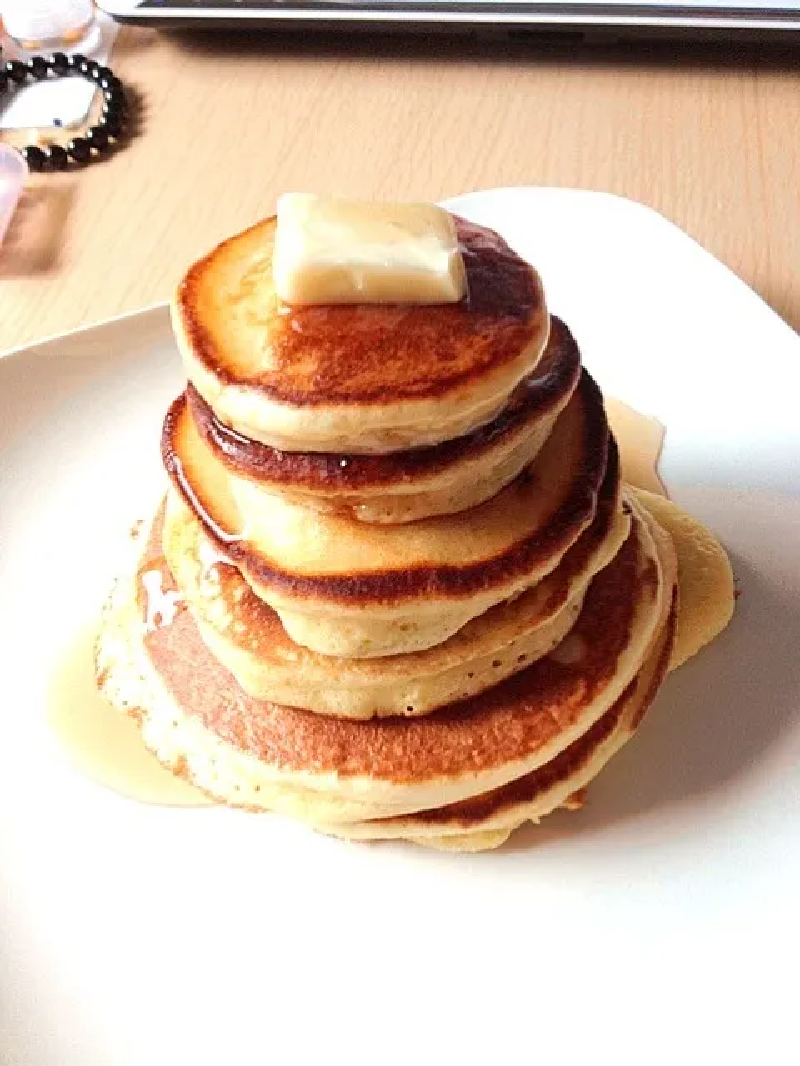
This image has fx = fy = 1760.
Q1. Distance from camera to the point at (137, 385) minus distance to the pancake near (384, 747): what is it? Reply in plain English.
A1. How much farther the point at (137, 385) is than the pancake near (384, 747) from the camera: 0.12 m.

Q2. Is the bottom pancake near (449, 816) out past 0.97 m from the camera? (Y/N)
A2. N

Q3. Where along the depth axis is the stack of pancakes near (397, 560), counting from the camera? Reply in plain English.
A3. Looking through the camera, the stack of pancakes near (397, 560) is about 0.40 m away.

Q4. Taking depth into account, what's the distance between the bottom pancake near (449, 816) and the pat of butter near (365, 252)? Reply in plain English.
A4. As the crow flies, the bottom pancake near (449, 816) to the pat of butter near (365, 252) is 0.14 m.

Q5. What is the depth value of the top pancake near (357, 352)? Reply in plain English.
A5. From the viewpoint of this photo, the top pancake near (357, 352) is 0.38 m away.

